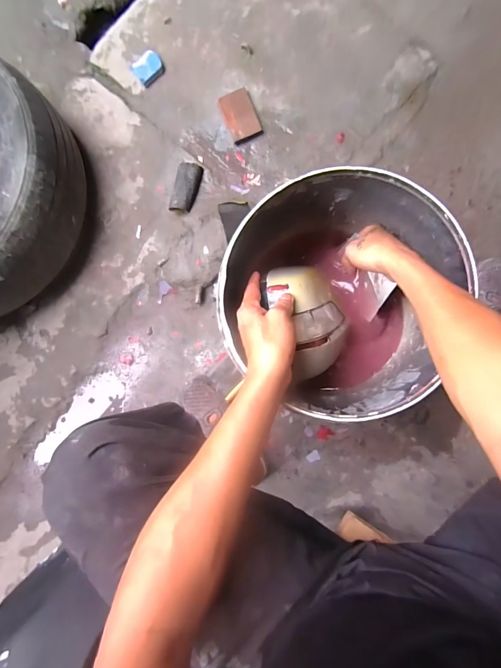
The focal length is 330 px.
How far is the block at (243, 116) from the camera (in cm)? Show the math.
Edges: (230, 92), (250, 139)
True span ≈ 12.2 cm
Apparent span = √((250 - 230)² + (139 - 92)²) = 51 px
Depth = focal length × true span / apparent span = 330 × 12.2 / 51 = 78.9 cm
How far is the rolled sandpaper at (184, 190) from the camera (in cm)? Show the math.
Edges: (193, 162), (180, 213)
True span ≈ 12.3 cm
Apparent span = √((193 - 180)² + (213 - 162)²) = 53 px
Depth = focal length × true span / apparent span = 330 × 12.3 / 53 = 76.6 cm
